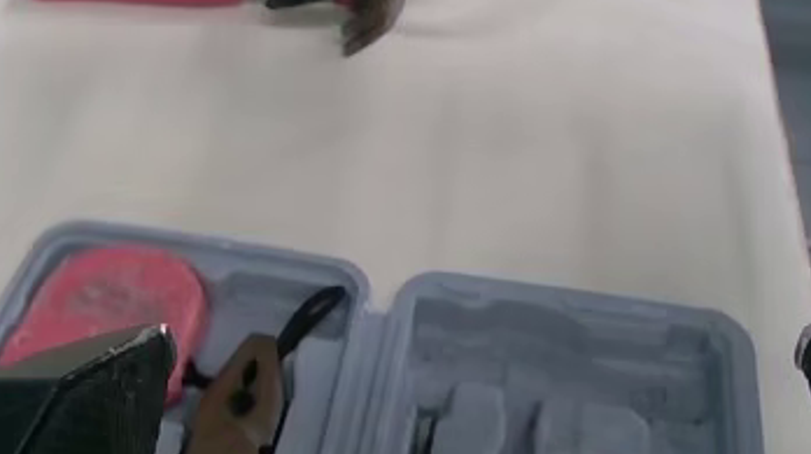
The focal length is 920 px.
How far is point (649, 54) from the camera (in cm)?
42.5
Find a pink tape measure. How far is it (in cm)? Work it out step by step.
Location: (96, 292)
Endpoints: (34, 297), (203, 334)
Size in pixels = √((203 − 34)² + (334 − 297)²) = 173 px
True size ≈ 5.8 cm
Depth = focal length × true size ÷ size in pixels = 920 × 5.8 ÷ 173 = 30.8 cm
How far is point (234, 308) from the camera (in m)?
0.311
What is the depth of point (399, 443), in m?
0.276
